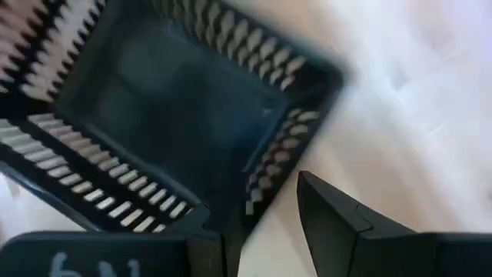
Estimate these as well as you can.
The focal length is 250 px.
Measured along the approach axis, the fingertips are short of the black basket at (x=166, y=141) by 64mm.
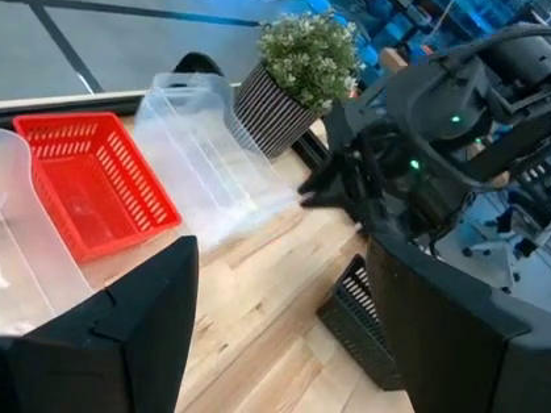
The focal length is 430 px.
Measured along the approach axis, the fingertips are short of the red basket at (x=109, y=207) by 332mm.
